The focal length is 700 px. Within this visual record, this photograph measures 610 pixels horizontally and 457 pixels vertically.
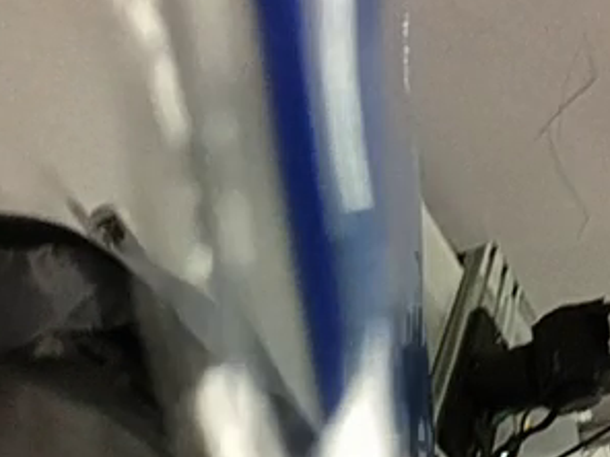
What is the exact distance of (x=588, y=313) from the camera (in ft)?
1.861

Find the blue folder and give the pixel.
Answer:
(314, 241)

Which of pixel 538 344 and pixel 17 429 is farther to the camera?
pixel 538 344

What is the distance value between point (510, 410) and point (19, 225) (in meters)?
0.490

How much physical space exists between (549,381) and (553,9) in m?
0.349

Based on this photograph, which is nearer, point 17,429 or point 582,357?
point 17,429

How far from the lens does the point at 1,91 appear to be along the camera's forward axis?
359 millimetres

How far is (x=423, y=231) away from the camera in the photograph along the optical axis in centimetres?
71.0

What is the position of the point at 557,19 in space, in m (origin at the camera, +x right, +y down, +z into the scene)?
(0.234, -0.205, 0.623)

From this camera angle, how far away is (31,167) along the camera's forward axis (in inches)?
14.21

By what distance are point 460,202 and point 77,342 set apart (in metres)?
0.528

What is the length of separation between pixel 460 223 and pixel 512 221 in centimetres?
5.8

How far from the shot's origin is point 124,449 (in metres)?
0.303

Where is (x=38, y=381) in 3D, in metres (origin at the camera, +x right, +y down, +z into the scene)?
(-0.116, 0.063, 0.284)

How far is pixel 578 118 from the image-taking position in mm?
661

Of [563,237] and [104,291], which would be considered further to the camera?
[563,237]

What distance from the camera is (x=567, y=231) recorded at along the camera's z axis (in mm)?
726

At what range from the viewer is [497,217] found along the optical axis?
747 mm
